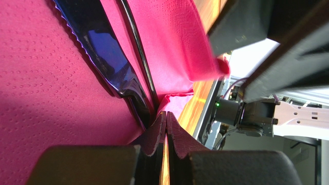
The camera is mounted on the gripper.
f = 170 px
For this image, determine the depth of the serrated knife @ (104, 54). about 77 millimeters
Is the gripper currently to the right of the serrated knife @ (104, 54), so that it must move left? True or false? true
